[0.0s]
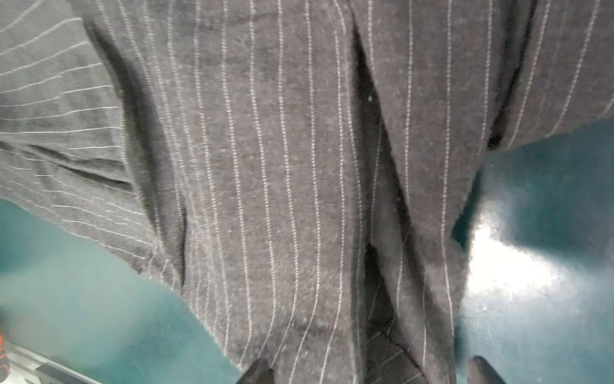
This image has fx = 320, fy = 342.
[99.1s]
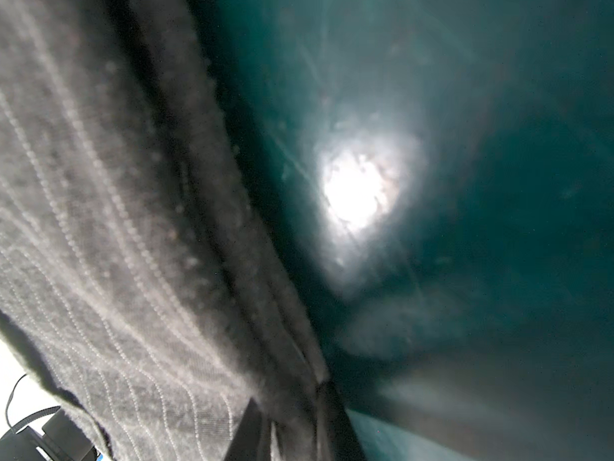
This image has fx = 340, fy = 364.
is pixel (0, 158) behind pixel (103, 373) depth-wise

No.

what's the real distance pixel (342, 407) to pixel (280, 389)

Approx. 0.7 inches.

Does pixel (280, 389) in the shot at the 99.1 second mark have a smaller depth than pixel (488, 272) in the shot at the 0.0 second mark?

Yes.

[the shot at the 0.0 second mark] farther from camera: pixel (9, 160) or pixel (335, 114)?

Pixel (9, 160).

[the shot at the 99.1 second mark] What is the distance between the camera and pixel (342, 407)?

Approx. 3.4 inches.

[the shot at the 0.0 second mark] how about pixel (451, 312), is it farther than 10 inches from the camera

No.

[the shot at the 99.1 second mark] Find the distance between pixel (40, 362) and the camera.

Approx. 5.5 inches.

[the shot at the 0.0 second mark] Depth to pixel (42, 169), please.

Approx. 10.6 inches.

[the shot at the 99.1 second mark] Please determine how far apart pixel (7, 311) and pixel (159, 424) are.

Approx. 2.7 inches.

